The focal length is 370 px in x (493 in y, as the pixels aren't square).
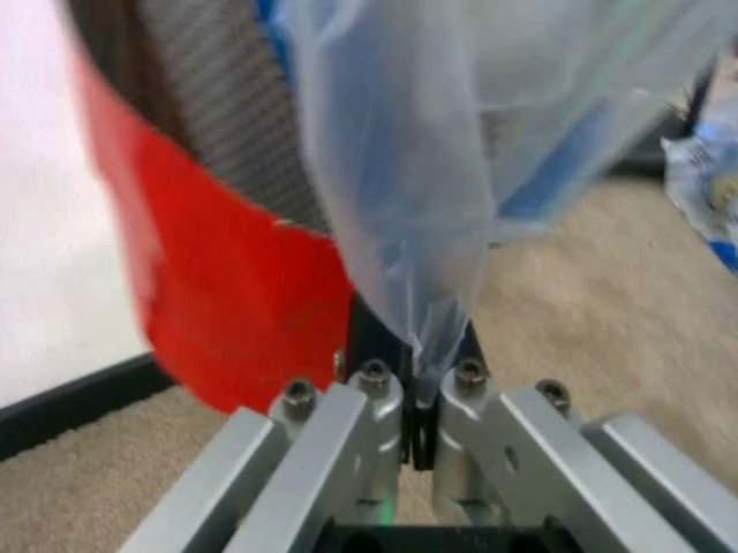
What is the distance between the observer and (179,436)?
1.399 ft

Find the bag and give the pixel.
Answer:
(403, 195)

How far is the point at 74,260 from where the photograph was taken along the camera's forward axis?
356mm

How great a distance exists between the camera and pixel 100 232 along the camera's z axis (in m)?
0.36

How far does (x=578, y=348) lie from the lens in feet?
1.97

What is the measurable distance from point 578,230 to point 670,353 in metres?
0.29

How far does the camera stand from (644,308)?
0.68m

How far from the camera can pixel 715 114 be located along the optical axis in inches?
39.78

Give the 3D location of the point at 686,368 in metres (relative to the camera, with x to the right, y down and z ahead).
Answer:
(0.514, 0.104, 0.593)

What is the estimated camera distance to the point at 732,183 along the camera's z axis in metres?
0.89

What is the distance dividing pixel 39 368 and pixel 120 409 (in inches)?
3.42

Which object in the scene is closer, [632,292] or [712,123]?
[632,292]

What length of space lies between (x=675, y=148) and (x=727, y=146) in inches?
3.94

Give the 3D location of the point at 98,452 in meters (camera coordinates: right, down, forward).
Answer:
(-0.293, 0.140, 0.404)

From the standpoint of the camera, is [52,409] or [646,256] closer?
[52,409]

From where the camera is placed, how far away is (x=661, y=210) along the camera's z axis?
96.7cm

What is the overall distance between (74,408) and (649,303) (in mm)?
906
